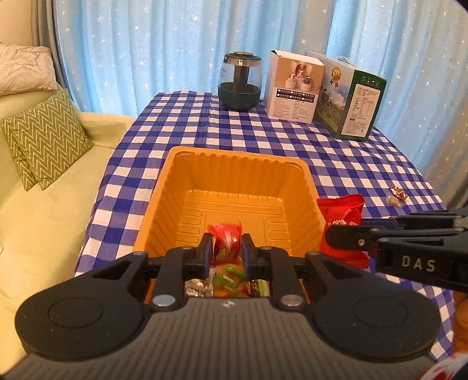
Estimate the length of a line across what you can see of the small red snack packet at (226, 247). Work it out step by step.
Physical size ≈ 2.8 cm
Edge pixels: (224, 223), (228, 262)
Size in pixels = sqrt((228 - 224)^2 + (262 - 223)^2) = 39 px
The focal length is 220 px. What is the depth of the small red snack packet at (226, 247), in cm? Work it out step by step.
Distance = focal length * physical size / size in pixels = 220 * 2.8 / 39 = 15.8 cm
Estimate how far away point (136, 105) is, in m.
1.002
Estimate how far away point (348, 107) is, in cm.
47.7
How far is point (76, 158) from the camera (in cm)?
89.0
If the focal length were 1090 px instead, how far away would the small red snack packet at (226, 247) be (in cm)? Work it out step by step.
Distance = focal length * physical size / size in pixels = 1090 * 2.8 / 39 = 78.3 cm
